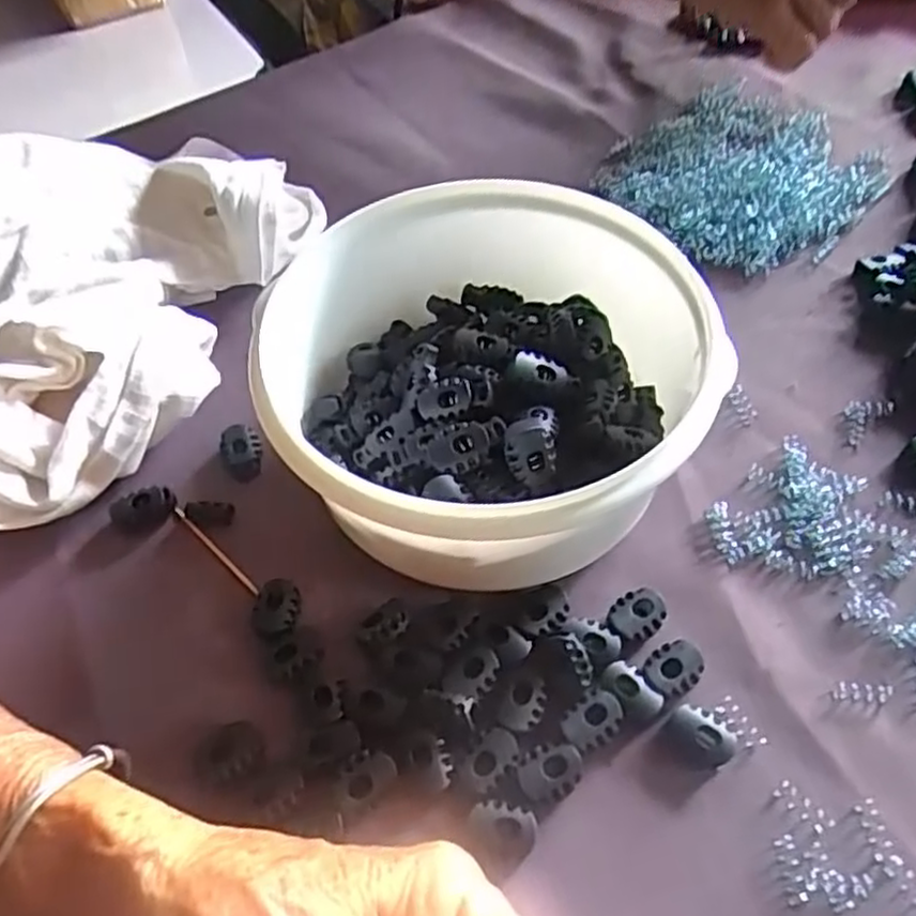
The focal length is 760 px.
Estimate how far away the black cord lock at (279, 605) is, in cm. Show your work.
Opposite edges: (276, 578), (276, 638)
Physical size ≈ 2.3 cm
Size in pixels = 638 - 578 = 60 px
Depth = focal length · physical size / size in pixels = 760 · 2.3 / 60 = 29.1 cm
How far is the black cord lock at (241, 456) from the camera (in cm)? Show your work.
Opposite edges: (241, 424), (241, 482)
Physical size ≈ 2.5 cm
Size in pixels = 482 - 424 = 58 px
Depth = focal length · physical size / size in pixels = 760 · 2.5 / 58 = 32.8 cm
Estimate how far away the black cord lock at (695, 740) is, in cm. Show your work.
Opposite edges: (669, 716), (729, 761)
Physical size ≈ 2.5 cm
Size in pixels = √((729 - 669)² + (761 - 716)²) = 75 px
Depth = focal length · physical size / size in pixels = 760 · 2.5 / 75 = 25.3 cm
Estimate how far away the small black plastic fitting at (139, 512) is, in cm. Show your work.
Opposite edges: (111, 522), (176, 497)
Physical size ≈ 2.9 cm
Size in pixels = √((176 - 111)² + (522 - 497)²) = 70 px
Depth = focal length · physical size / size in pixels = 760 · 2.9 / 70 = 31.5 cm
